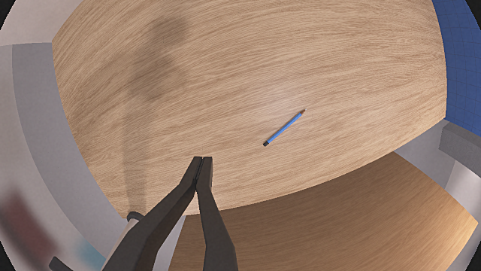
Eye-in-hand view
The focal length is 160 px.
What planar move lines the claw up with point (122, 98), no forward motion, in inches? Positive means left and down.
(8.9, -0.9)
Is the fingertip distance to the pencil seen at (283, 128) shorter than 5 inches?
No
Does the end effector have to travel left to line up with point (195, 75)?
Yes
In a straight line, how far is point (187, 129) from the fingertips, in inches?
8.6
